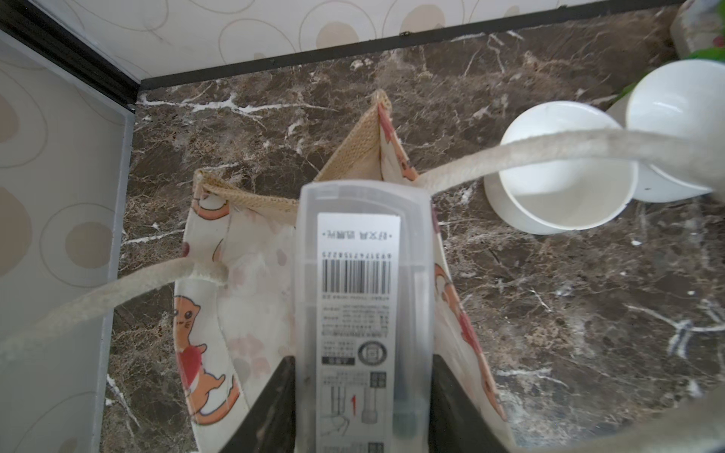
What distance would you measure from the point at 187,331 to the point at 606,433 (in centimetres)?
33.8

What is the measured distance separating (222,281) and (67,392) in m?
0.333

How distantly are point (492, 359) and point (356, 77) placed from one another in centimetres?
32.3

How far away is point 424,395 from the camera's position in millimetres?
72

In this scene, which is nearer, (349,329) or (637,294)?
(349,329)

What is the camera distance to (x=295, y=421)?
70 mm

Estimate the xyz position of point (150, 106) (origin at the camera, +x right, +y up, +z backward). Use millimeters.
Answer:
(-282, 152, -341)

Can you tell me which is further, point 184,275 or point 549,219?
point 549,219

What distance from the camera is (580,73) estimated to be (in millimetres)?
276

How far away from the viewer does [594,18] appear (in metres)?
0.285

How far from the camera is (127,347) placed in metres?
0.289

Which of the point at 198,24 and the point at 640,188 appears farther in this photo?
the point at 198,24

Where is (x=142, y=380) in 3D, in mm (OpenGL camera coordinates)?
(-241, -159, -280)

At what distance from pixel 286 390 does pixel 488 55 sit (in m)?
0.361

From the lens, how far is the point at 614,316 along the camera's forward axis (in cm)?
23.3

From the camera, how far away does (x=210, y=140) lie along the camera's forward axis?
0.321 metres

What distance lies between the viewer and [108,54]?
1.104ft
